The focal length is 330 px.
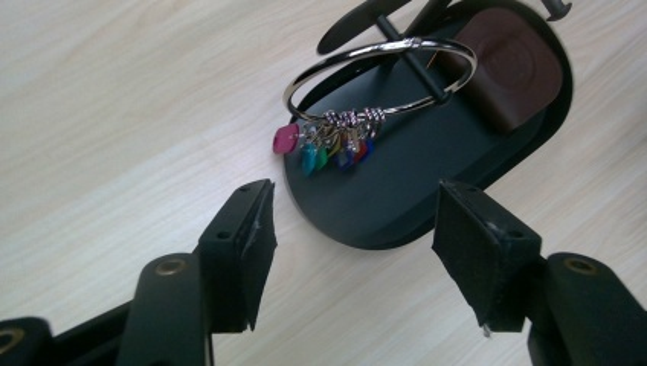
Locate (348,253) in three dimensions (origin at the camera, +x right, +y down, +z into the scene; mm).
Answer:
(23, 62, 288)

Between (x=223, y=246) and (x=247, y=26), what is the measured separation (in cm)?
28.2

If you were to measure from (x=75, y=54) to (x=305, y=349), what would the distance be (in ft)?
1.030

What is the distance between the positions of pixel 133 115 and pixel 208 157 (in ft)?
0.234

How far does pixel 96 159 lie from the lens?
0.267 meters

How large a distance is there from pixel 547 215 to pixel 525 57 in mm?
154

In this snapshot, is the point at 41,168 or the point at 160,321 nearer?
the point at 160,321

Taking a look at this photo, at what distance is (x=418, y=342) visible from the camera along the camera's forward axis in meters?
0.287

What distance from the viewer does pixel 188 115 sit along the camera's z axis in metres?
0.282

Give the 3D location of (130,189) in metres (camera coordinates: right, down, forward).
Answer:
(-0.156, 0.006, 0.268)

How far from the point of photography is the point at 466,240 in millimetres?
84

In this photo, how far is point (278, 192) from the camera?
11.22 inches

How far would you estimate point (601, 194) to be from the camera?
1.095 ft

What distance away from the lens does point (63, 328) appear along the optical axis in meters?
0.249

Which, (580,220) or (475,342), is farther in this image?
(580,220)

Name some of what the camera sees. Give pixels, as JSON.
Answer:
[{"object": "key ring", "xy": [382, 75]}]

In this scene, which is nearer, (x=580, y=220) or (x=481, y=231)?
(x=481, y=231)

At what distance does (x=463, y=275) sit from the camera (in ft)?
0.283
